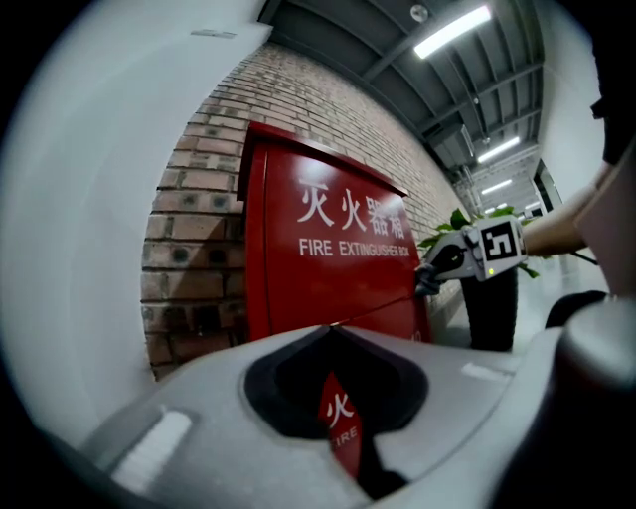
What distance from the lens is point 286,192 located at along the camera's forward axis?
0.16m

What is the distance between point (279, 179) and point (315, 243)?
85mm

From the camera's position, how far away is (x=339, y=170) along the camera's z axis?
0.716ft

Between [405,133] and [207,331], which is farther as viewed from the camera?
[405,133]

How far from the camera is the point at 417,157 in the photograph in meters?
1.43

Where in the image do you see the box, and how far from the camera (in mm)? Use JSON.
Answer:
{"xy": [338, 257], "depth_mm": 176}

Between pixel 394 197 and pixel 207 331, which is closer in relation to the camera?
pixel 207 331

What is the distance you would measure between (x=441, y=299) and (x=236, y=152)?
1.28 metres

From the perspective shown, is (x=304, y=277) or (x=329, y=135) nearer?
(x=304, y=277)

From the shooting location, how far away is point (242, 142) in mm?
351

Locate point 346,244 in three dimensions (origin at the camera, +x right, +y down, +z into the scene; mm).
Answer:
(30, -10, 188)

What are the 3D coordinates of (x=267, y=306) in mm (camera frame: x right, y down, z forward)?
(-48, 48, 122)

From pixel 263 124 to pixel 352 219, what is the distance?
17.2cm

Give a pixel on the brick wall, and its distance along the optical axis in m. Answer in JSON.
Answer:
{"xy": [194, 248], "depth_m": 0.248}

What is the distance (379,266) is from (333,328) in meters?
0.14

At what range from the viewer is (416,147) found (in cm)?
164.0

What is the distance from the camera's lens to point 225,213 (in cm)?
29.5

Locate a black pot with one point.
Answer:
(492, 298)

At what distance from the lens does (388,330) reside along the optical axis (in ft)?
0.64

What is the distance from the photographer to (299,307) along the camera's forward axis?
0.14 metres
